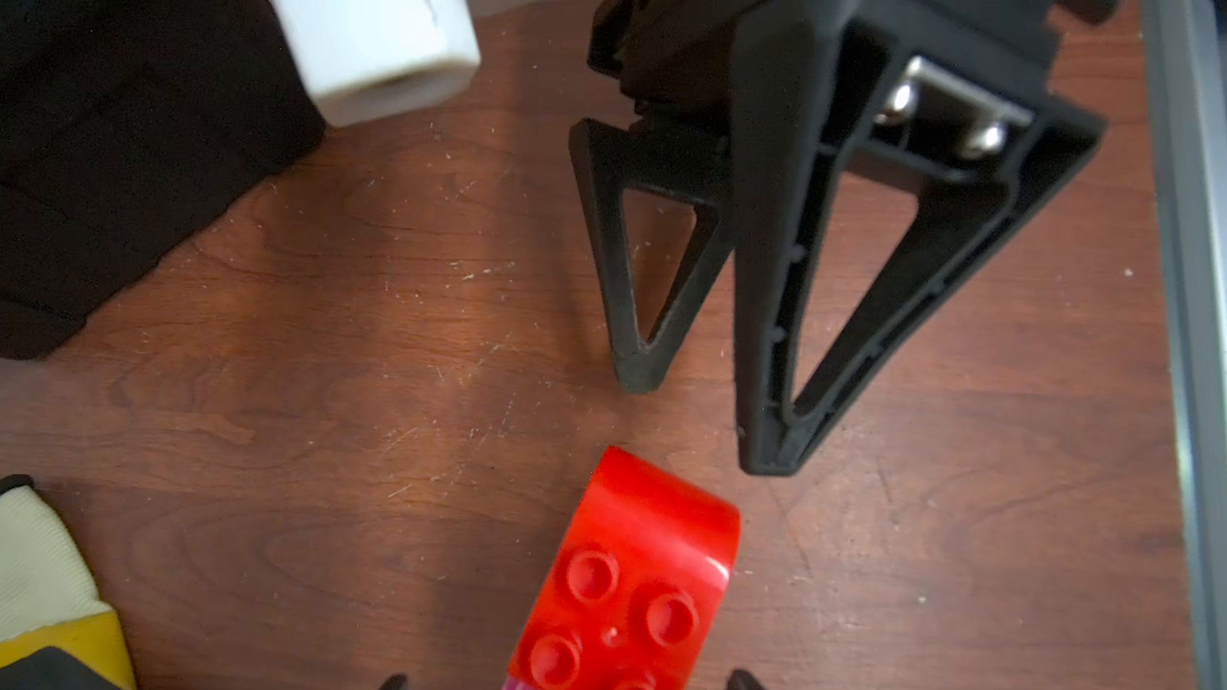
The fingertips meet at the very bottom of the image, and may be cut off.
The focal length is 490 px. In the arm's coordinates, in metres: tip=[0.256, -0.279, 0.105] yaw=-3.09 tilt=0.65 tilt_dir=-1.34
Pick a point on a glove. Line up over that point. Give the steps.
Glove: pixel (2, 587)
Where the gripper would land: (607, 593)
Gap right in the image ≈ -0.249 m
Gap up in the image ≈ 0.000 m
Image right, in the arm's axes = (cos(yaw), sin(yaw)) = (cos(-3.09), sin(-3.09)) = (-0.999, -0.052)
Image up, in the arm's axes = (-sin(yaw), cos(yaw)) = (0.052, -0.999)
Move = gap right · image right + gap up · image up = -0.249 · (-0.999, -0.052) + 0.000 · (0.052, -0.999) = (0.249, 0.013) m
Target = tip + move = (0.256, -0.279) + (0.249, 0.013) = (0.505, -0.266) m
Length of the move = √(0.249² + 0.013²) = 0.249 m
Lined up before moving (within 0.02 m)? 0.249 ≥ 0.02, so no
